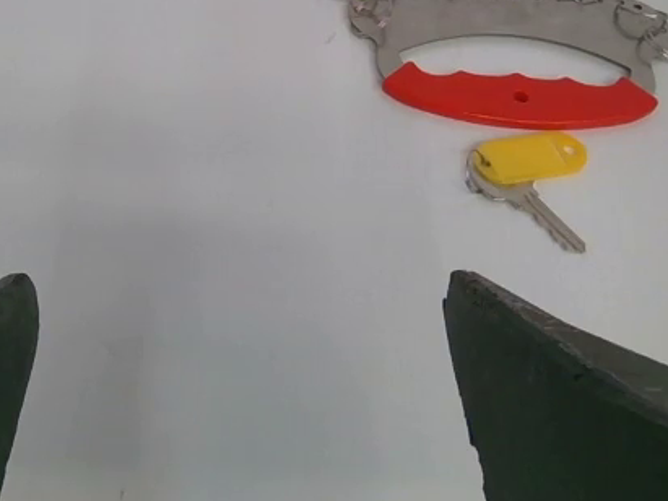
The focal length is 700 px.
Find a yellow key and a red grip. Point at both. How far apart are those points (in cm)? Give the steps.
Yellow key: at (535, 155), depth ~ 28.7 cm
Red grip: at (506, 101), depth ~ 30.3 cm
Difference in the image plane ~ 2.5 cm
Depth difference = 30.3 - 28.7 = 1.6 cm
Distance = sqrt(difference in the image plane**2 + depth difference**2) = sqrt(2.5**2 + 1.6**2) = 3.0 cm
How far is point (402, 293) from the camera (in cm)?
25.5
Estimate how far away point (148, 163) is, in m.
0.291
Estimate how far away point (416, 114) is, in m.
0.304
